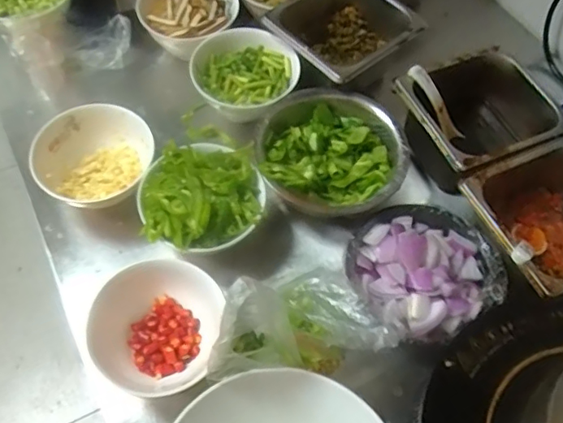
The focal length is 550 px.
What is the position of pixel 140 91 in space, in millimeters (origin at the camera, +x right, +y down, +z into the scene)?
(-209, -178, 817)

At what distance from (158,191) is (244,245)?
0.630ft

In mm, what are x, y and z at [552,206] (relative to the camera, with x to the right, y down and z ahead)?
(343, -6, 720)

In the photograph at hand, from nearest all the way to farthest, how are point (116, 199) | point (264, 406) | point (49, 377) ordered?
point (264, 406) → point (116, 199) → point (49, 377)

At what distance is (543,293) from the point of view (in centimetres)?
56.8

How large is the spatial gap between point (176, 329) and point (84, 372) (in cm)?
89.1

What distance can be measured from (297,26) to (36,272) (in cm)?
106.5

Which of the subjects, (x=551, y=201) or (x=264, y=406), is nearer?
(x=264, y=406)

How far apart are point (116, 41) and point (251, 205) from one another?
39.3 cm

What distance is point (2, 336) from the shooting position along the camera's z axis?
1.41 metres

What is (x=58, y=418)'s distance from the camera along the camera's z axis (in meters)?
1.31

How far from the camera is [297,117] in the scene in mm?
736

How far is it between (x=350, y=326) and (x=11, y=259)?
1.27m

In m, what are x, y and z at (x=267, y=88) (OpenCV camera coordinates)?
(-0.019, -0.165, 0.744)

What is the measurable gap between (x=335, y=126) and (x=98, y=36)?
0.39 meters

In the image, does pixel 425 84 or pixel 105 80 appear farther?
pixel 105 80

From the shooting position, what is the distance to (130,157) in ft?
2.31

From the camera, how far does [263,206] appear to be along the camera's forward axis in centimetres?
63.7

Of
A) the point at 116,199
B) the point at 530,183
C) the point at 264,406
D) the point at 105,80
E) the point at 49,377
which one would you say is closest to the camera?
the point at 264,406

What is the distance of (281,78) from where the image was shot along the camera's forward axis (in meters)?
0.75

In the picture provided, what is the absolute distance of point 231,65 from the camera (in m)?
0.76

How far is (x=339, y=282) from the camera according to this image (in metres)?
0.61

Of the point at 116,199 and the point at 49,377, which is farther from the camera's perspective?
the point at 49,377
